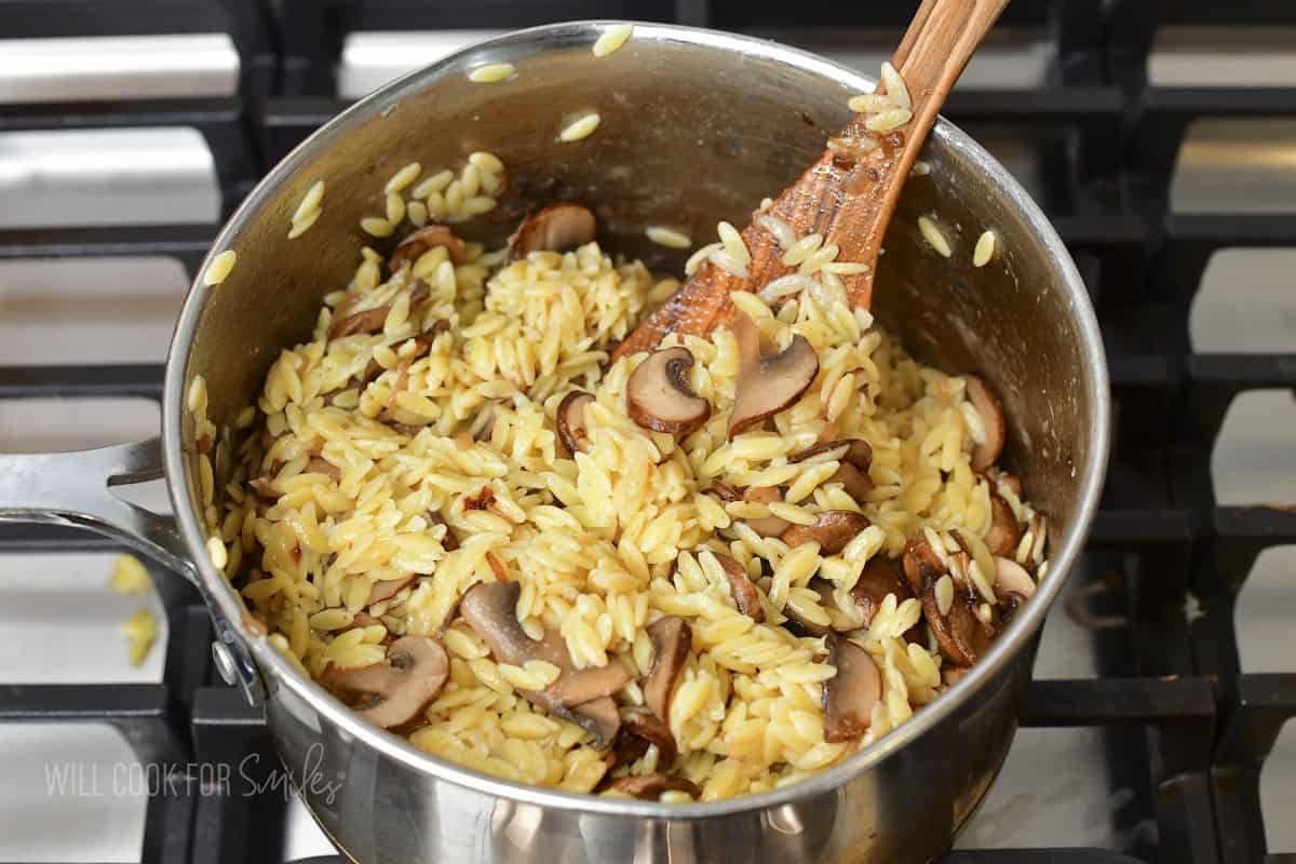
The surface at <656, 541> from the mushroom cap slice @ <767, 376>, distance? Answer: 4.5 cm
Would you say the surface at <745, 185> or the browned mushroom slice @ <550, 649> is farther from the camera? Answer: the surface at <745, 185>
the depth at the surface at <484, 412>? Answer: 49.2 cm
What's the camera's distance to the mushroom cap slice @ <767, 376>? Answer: 47.1 cm
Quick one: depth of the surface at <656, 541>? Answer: 45.8 cm
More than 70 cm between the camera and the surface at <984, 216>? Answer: no
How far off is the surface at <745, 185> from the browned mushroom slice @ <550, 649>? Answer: 13.5 cm
